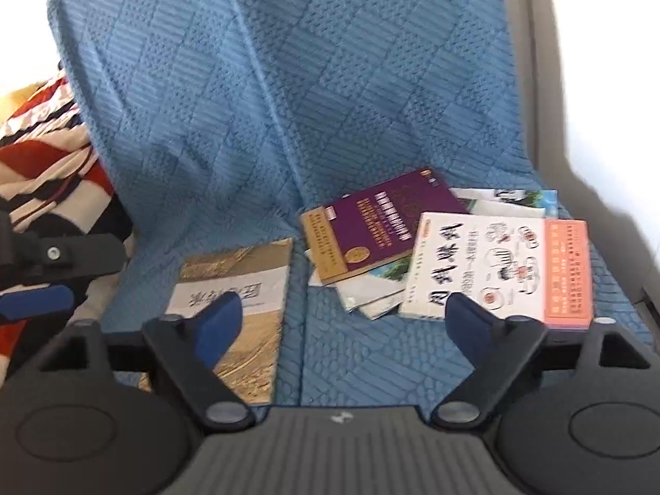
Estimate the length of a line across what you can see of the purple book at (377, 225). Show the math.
Real size ≈ 21.2 cm
Opposite edges: (311, 251), (454, 196)
Size in pixels = √((454 - 311)² + (251 - 196)²) = 153 px
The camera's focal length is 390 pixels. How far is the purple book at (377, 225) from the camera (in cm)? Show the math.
Distance = focal length × real size / size in pixels = 390 × 21.2 / 153 = 54.0 cm
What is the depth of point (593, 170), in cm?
51.1
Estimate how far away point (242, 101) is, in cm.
54.6
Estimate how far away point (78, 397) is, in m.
0.051
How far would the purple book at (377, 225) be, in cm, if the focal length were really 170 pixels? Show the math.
Distance = focal length × real size / size in pixels = 170 × 21.2 / 153 = 23.6 cm
